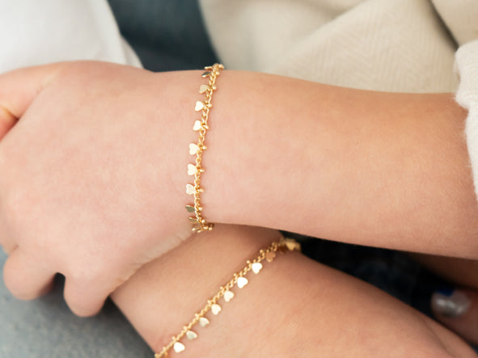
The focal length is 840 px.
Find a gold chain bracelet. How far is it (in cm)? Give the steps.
Position in the image: (200, 148)
Edges: (193, 229), (209, 66)
Size in pixels = sqrt((209 - 193)^2 + (229 - 66)^2) = 164 px
Real size: about 5.6 cm
Depth = focal length * real size / size in pixels = 840 * 5.6 / 164 = 28.7 cm
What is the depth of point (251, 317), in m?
0.31
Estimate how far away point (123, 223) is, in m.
0.29
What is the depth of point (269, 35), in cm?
35.8
